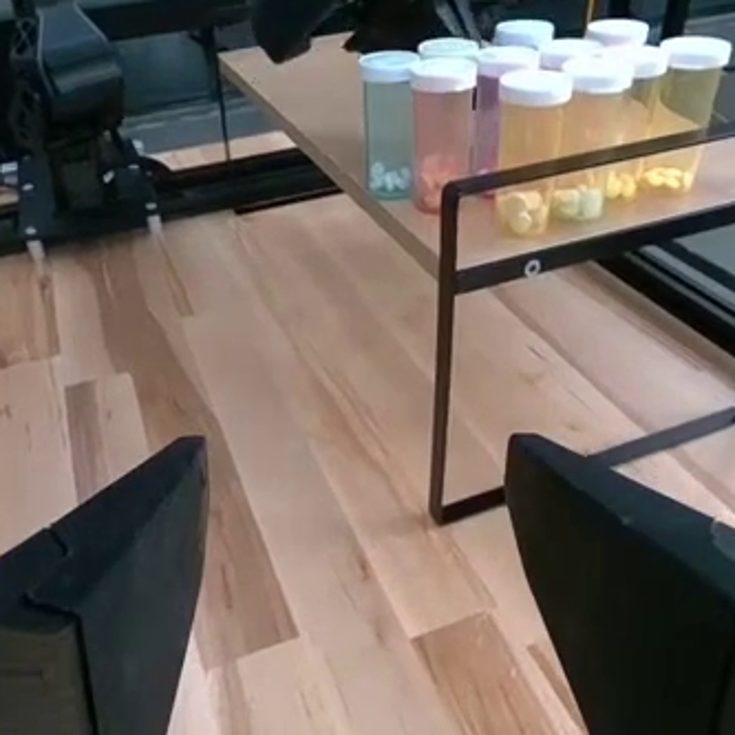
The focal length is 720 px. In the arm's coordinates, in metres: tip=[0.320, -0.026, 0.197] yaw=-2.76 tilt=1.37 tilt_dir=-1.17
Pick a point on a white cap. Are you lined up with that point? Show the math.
White cap: at (696, 51)
Going straight down, the gripper lands: below the picture
Gap right in the picture ≈ 0.147 m
Gap up in the picture ≈ 0.219 m
Picture right, in the arm's axes = (cos(yaw), sin(yaw)) = (cos(-2.76), sin(-2.76)) = (-0.928, -0.372)
Picture up, in the arm's axes = (-sin(yaw), cos(yaw)) = (0.372, -0.928)
Move = gap right × picture right + gap up × picture up = 0.147 × (-0.928, -0.372) + 0.219 × (0.372, -0.928) = (-0.055, -0.258) m
Target = tip + move = (0.320, -0.026) + (-0.055, -0.258) = (0.265, -0.284) m
Distance to move = √((-0.055)² + (-0.258)²) = 0.264 m
Lined up (within 0.02 m)? 0.264 ≥ 0.02, so no
